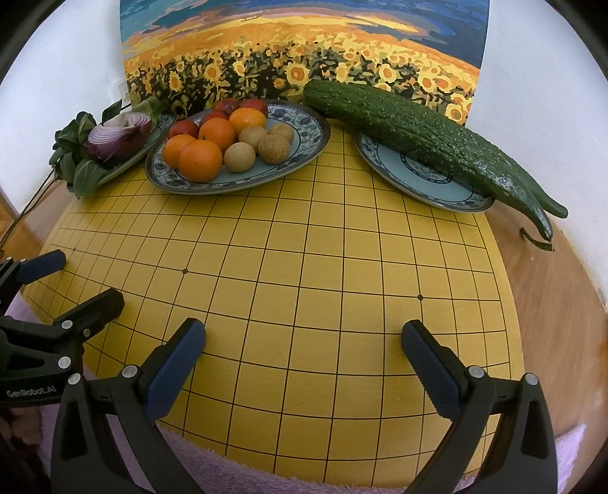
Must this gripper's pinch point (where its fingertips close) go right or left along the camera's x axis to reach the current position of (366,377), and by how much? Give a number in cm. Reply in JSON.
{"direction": "right", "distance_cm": 2.9}

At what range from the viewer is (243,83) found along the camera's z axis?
22.7cm

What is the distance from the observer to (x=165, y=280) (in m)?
0.128

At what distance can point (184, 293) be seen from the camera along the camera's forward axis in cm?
12.3

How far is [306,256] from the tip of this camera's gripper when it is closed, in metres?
0.037

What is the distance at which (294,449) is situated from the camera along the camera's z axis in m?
0.081

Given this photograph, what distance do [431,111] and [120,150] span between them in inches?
12.71

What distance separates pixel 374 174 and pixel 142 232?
19.6 centimetres

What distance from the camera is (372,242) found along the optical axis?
0.478 ft

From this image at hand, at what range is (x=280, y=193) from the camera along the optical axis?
169mm

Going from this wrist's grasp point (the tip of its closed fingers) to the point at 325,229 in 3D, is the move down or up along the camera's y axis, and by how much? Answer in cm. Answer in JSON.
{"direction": "up", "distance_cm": 5.3}

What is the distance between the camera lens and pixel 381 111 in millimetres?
163

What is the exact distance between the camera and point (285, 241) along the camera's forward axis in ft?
0.475

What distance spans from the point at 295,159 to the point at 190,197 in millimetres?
90

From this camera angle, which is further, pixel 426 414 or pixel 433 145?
pixel 433 145

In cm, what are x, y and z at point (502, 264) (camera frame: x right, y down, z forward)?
(15.9, 0.8, 13.8)

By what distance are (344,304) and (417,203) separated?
4.19 inches

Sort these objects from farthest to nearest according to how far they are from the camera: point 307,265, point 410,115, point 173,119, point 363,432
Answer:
point 173,119 → point 410,115 → point 307,265 → point 363,432

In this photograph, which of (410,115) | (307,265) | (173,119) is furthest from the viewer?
(173,119)

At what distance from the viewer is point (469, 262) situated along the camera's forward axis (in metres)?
0.138

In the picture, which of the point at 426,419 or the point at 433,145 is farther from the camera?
the point at 433,145

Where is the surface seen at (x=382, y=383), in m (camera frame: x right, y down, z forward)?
(0.038, 0.064, 0.099)

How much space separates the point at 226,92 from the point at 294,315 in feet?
0.938

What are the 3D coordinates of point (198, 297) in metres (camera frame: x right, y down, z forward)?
(-0.061, 0.024, 0.123)

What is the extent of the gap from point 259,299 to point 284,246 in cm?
3.7

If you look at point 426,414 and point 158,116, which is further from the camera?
point 158,116

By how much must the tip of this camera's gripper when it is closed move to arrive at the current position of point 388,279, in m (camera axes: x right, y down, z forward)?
(0.048, -0.022, 0.002)
